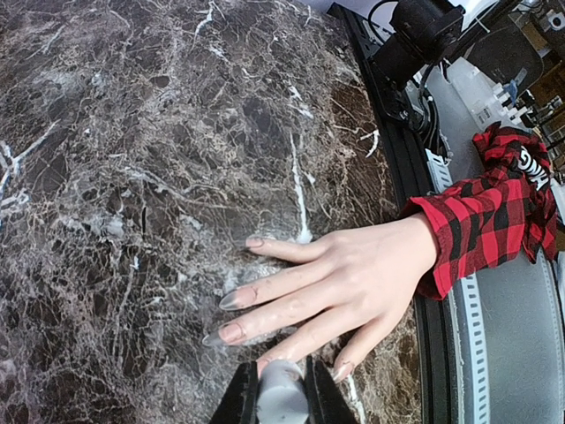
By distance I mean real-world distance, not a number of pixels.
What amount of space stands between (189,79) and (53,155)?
13.4 centimetres

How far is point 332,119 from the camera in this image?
0.301 m

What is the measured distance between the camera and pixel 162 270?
6.77 inches

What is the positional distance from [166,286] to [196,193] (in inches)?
2.63

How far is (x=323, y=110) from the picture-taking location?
0.987 ft

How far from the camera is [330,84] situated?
33.1 cm

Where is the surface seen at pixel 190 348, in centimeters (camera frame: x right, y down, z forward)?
(-4.9, 7.8, 16.0)

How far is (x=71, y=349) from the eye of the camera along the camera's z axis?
129 millimetres

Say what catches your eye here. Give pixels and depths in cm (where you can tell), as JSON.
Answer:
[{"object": "white brush cap", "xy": [281, 395], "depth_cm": 6.9}, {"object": "red-and-black plaid sleeve", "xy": [481, 221]}]

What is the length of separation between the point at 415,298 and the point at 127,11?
0.411m

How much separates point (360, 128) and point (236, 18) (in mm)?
201

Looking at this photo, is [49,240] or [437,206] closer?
[49,240]

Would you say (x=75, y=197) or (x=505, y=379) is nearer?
(x=75, y=197)

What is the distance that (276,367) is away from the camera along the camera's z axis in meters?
0.083

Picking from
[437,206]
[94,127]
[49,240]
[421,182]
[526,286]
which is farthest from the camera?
[526,286]

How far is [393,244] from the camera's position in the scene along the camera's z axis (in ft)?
0.710

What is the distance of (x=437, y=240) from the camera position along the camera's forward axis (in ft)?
0.747

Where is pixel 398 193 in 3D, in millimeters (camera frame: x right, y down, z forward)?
(129, -21, 300)
